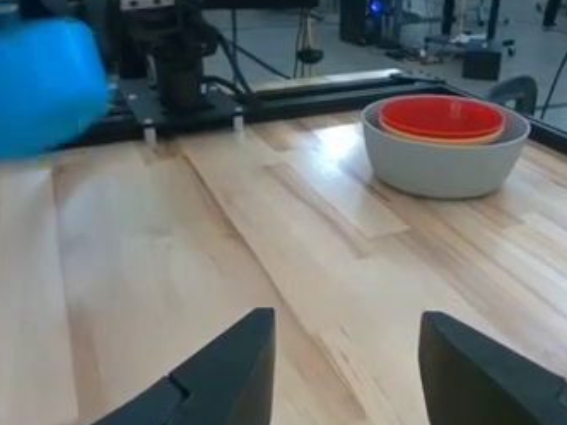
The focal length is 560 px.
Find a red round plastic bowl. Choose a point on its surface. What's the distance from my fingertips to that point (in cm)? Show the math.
Where the fingertips would meet: pixel (359, 331), depth: about 10.9 cm
Red round plastic bowl: pixel (441, 118), depth: about 57.0 cm
Ahead = object depth - fingertip depth = 57.0 - 10.9 = 46.1 cm
Right of the fingertips: about 12.9 cm
Down from the fingertips: about -13.9 cm
Distance = sqrt(ahead^2 + right^2 + down^2) = sqrt(46.1^2 + 12.9^2 + (-13.9)^2) = 49.8 cm
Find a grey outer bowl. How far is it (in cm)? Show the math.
Position in the image: (438, 171)
Edge pixels: (366, 147), (520, 153)
Span in the image = sqrt((520 - 366)^2 + (153 - 147)^2) = 154 px
Real span: about 13.9 cm
Distance from the camera = focal length * real span / span in the image = 560 * 13.9 / 154 = 50.5 cm
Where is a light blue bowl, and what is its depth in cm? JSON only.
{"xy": [16, 87], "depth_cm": 33.8}
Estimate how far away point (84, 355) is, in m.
0.332
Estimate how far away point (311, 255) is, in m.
0.432
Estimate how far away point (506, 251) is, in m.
0.439
